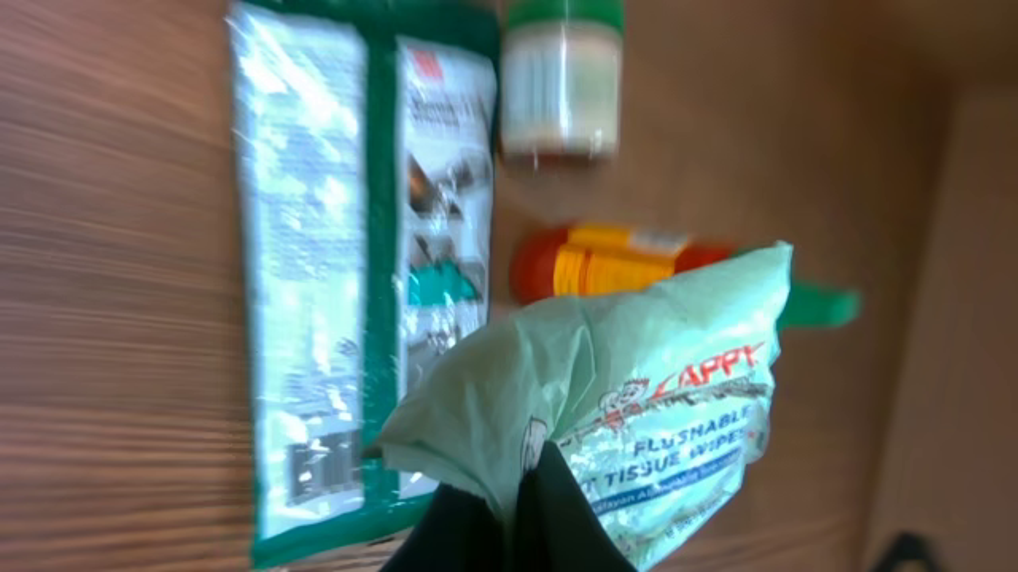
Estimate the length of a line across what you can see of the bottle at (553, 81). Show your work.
Physical span ≈ 6.0 cm
Edges: (504, 80), (620, 83)
Apparent span = √((620 − 504)² + (83 − 80)²) = 116 px
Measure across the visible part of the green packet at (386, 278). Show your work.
Physical span ≈ 12.2 cm
Edges: (247, 284), (487, 274)
Apparent span = √((487 − 247)² + (284 − 274)²) = 240 px
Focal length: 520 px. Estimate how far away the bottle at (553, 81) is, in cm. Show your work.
Distance = focal length × physical span ÷ apparent span = 520 × 6.0 ÷ 116 = 26.9 cm
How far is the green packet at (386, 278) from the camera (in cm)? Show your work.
Distance = focal length × physical span ÷ apparent span = 520 × 12.2 ÷ 240 = 26.4 cm
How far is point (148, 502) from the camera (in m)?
0.223
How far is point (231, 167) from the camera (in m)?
0.228
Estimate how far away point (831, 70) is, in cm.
53.3
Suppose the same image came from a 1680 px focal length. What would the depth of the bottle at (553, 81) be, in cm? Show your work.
Distance = focal length × physical span ÷ apparent span = 1680 × 6.0 ÷ 116 = 86.9 cm
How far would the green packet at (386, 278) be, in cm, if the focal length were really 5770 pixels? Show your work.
Distance = focal length × physical span ÷ apparent span = 5770 × 12.2 ÷ 240 = 293.3 cm
